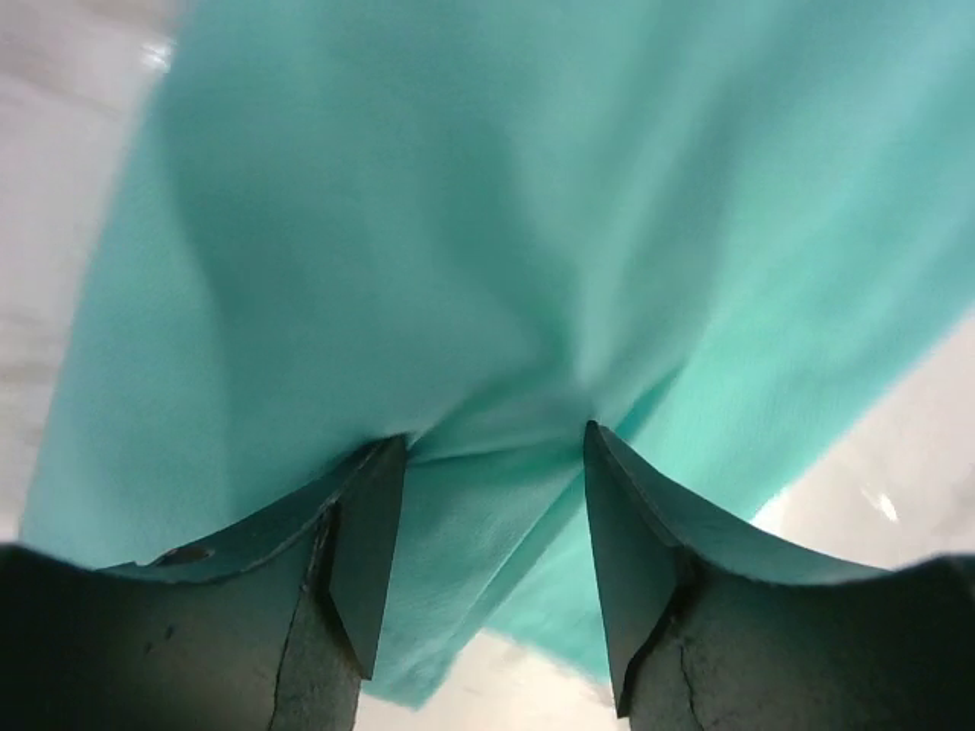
how far ahead of the gripper tips is the puckered teal cloth @ x=459, y=229 along its axis
I need it in centimeters. Just the number. -> 2.3
Give the horizontal offset in the image from the fingertips to the puckered teal cloth @ x=459, y=229. I need it in centimeters. -> left 0.6
